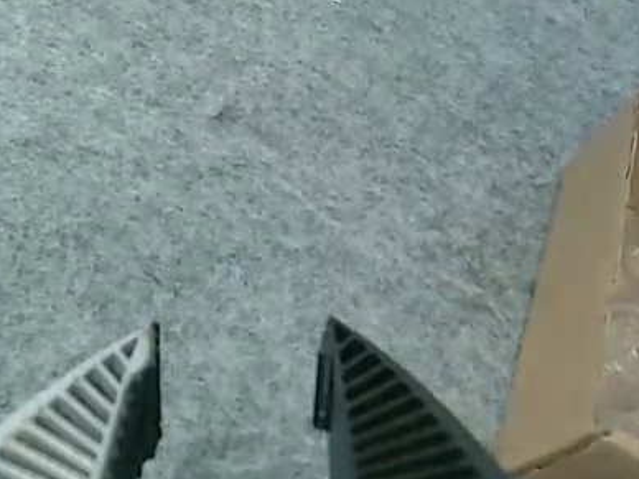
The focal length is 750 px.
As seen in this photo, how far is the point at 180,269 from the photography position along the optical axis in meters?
0.269

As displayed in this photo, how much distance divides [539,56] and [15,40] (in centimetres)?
27.6

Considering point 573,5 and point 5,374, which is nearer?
point 5,374

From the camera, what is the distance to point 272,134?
31.5 centimetres

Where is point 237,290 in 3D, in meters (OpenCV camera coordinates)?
(-0.030, 0.019, 0.274)

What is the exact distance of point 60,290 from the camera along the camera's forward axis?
0.810ft

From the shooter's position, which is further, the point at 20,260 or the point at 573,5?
the point at 573,5

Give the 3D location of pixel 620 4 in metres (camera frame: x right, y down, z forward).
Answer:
(0.182, -0.144, 0.477)

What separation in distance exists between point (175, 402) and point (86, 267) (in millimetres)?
57

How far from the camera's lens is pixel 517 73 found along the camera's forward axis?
1.334ft

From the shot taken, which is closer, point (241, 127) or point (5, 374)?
point (5, 374)

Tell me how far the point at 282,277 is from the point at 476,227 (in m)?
0.099

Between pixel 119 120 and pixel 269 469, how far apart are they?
14.4 cm

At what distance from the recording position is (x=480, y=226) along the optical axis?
33.7 centimetres

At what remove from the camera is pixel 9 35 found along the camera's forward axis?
29.1 cm

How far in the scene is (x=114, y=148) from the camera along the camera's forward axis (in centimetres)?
28.3

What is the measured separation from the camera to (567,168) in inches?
14.79

